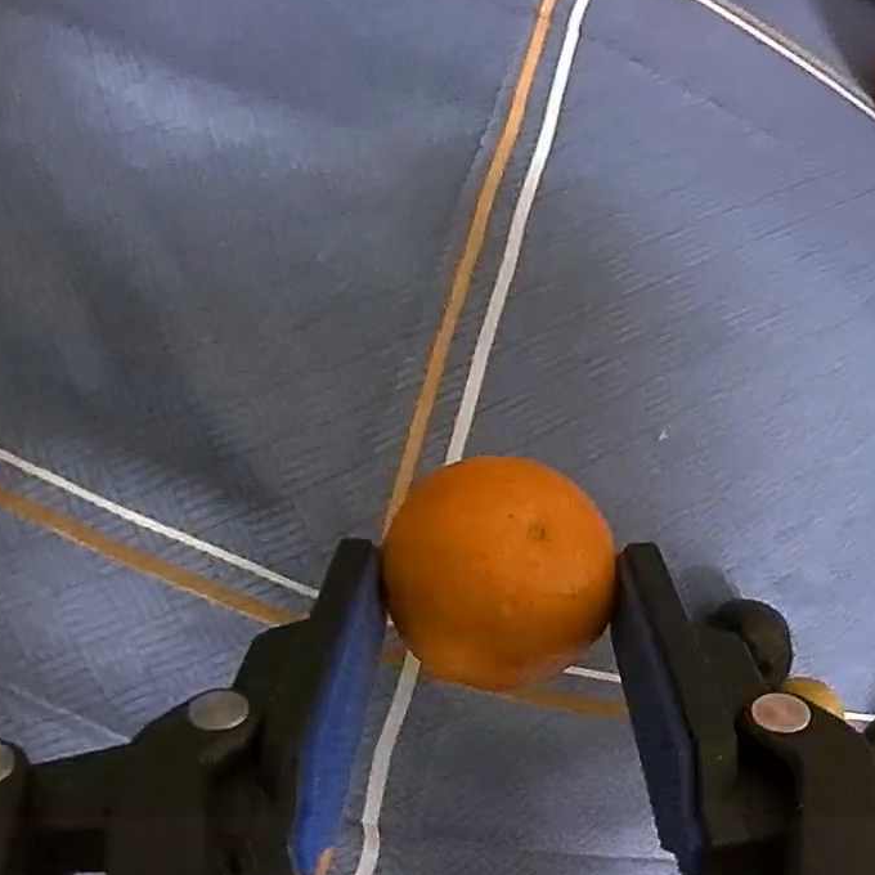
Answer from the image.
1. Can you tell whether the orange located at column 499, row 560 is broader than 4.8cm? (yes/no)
No
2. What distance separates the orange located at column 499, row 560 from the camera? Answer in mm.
Approximately 107mm.
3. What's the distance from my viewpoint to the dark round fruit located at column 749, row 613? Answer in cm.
17.5cm from the camera.
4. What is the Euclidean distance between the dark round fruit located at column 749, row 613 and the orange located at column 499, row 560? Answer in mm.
Approximately 97mm.
